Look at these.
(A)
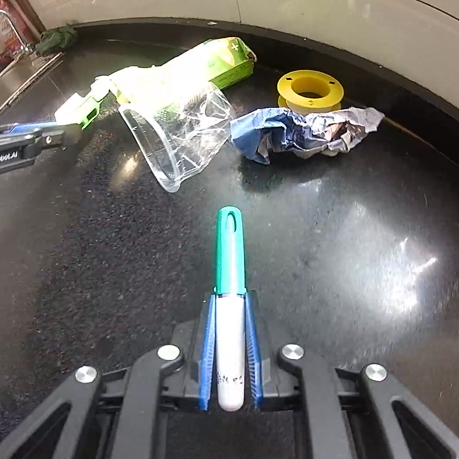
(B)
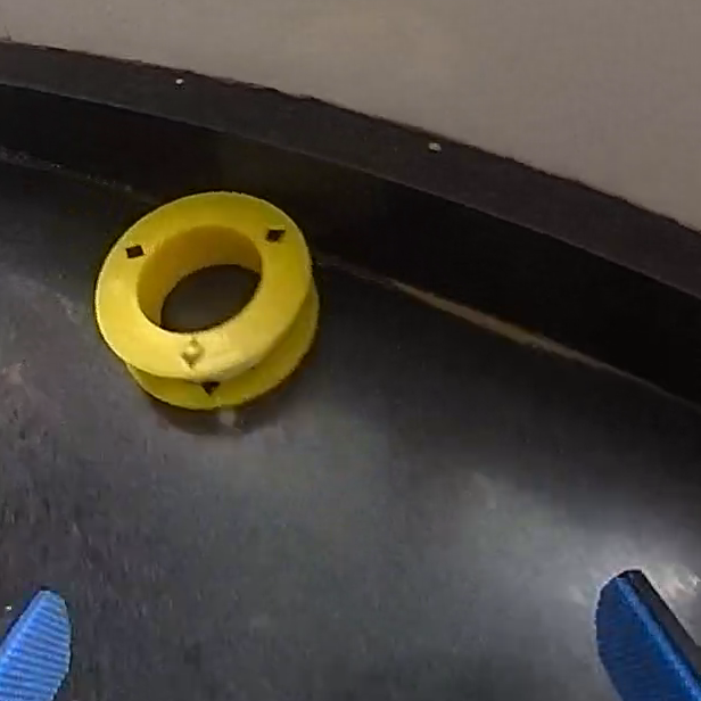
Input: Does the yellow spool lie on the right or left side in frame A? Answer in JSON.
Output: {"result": "right"}
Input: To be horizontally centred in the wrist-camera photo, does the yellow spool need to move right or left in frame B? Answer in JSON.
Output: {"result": "right"}
